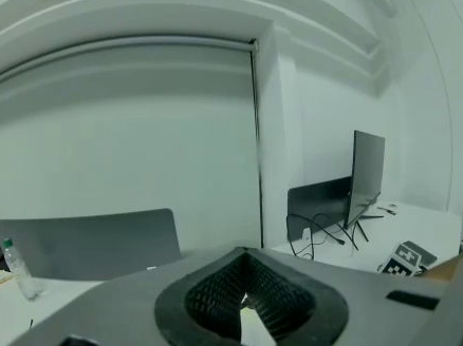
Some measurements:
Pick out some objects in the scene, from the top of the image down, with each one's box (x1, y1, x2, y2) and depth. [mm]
black computer monitor: [345, 131, 385, 228]; 587 mm
gray desk divider: [288, 176, 352, 242]; 713 mm

